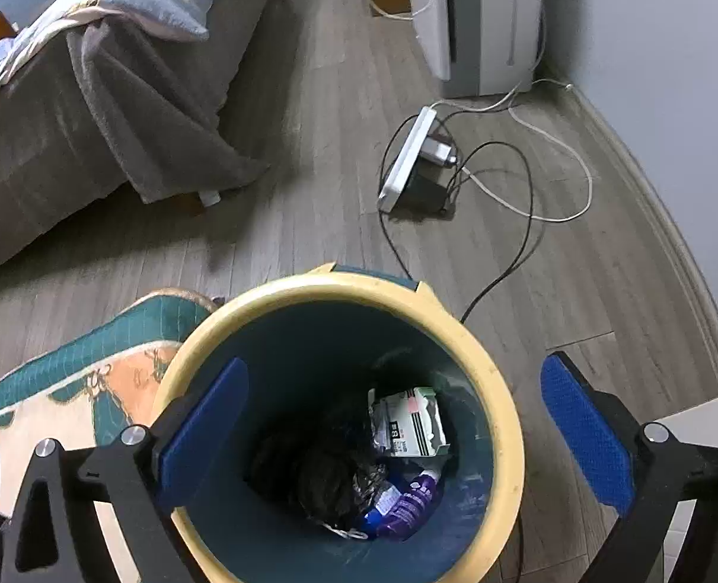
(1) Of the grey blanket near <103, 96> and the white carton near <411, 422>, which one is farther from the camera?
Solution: The grey blanket.
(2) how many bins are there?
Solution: just one
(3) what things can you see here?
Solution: a bin with some rubbish in it, a power strip with cables, a grey blanket, a patterned cushion or mat, and a white appliance-like thing on a wood-look floor.
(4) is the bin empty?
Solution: no, there's rubbish in it
